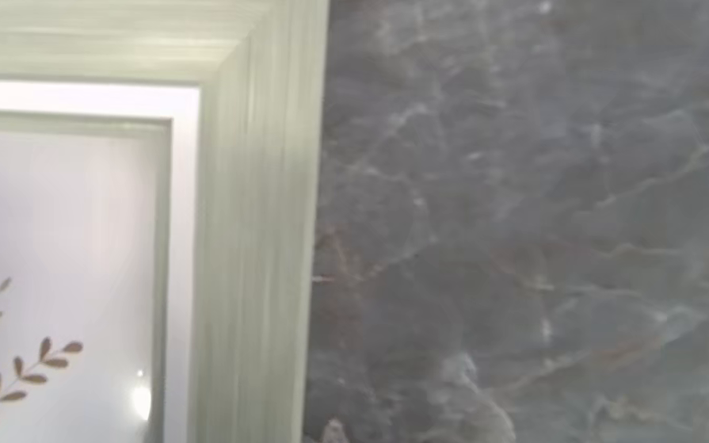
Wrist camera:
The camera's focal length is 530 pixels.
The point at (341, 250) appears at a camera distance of 9.6 centimetres.
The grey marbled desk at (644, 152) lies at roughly 9.8 centimetres from the camera.
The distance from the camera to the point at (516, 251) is 9.9 centimetres.
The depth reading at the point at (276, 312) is 8.5 centimetres.
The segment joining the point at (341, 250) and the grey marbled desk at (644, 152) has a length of 4.8 centimetres.
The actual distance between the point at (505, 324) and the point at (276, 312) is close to 4.0 centimetres.
